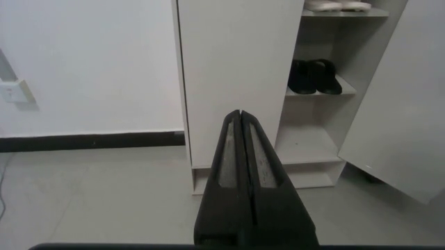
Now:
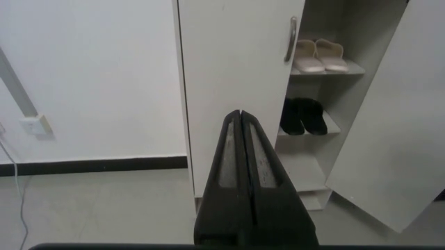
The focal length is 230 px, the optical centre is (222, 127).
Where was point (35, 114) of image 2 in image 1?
[15, 79]
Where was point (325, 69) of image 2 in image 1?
[342, 8]
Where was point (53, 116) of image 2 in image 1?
[34, 81]
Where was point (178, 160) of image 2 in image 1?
[174, 135]
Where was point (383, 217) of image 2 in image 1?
[406, 188]
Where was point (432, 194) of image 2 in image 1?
out of view
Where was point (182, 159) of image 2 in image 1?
[179, 135]
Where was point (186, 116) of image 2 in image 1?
[181, 57]
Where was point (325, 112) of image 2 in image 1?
[337, 75]
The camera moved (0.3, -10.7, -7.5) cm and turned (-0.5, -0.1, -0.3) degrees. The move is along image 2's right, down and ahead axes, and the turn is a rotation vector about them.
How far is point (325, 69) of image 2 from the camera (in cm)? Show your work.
In image 1: (342, 8)
Lens distortion: small
Without the rotation = (342, 8) rotated by (0.5, 0.1, 0.3) degrees = (344, 6)
Shift in y = 6 - 69 = -63 px
Pixels from centre = 6 - 127 = -121 px
Depth = (focal length · move down - pixels from centre · move ahead) / shift = (230 · (-10.7) - (-121) · (-7.5)) / (-63) = (-2461 - 907.5) / (-63) = -3368.5 / (-63) = 53.5 cm
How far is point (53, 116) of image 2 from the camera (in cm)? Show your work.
In image 1: (34, 81)
Lens distortion: small
Without the rotation = (34, 81) rotated by (0.5, 0.1, 0.3) degrees = (35, 78)
Shift in y = 78 - 116 = -38 px
Pixels from centre = 78 - 127 = -49 px
Depth = (focal length · move down - pixels from centre · move ahead) / shift = (230 · (-10.7) - (-49) · (-7.5)) / (-38) = (-2461 - 367.5) / (-38) = -2828.5 / (-38) = 74.4 cm
